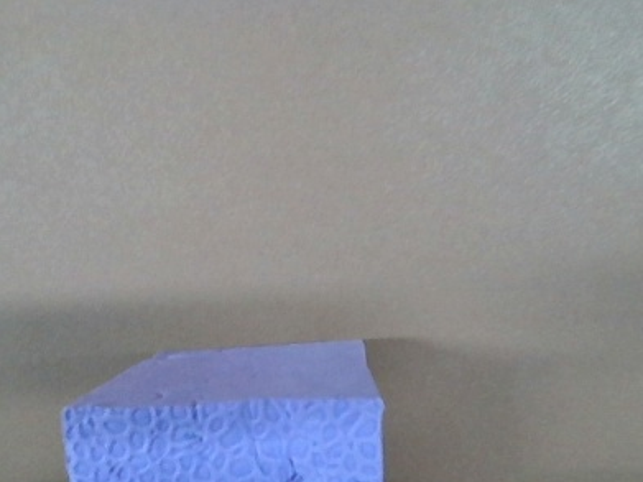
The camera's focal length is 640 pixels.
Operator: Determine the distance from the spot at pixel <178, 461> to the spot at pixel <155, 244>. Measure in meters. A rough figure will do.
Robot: 0.09 meters
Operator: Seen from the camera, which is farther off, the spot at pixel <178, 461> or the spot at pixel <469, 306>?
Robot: the spot at pixel <469, 306>
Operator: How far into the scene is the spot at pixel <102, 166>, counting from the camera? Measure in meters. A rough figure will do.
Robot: 0.20 meters
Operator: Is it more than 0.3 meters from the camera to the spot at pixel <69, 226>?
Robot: no
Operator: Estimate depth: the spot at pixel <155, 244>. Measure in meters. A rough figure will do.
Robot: 0.20 meters
